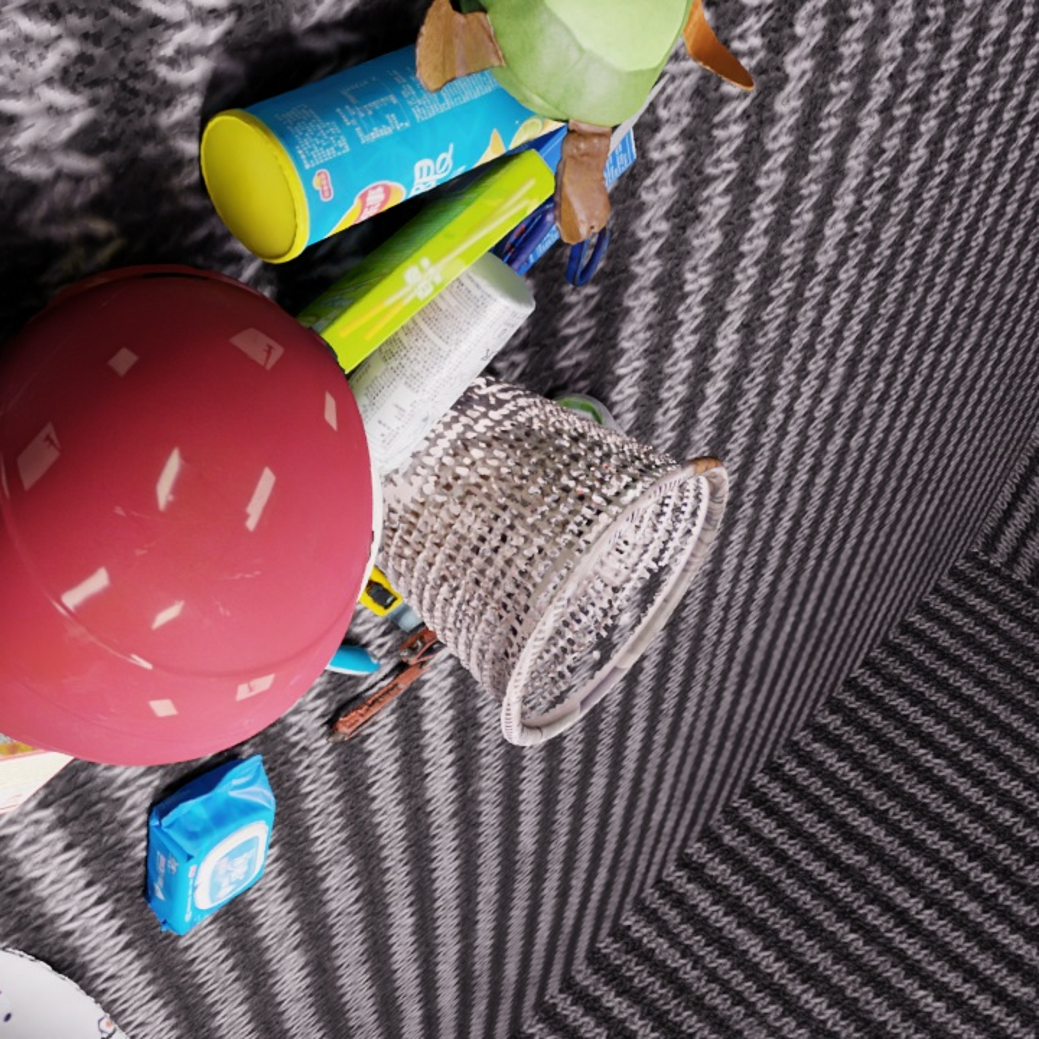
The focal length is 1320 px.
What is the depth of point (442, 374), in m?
0.763
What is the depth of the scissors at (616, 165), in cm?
82.5
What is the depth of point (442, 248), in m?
0.707
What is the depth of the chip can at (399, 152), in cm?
66.2
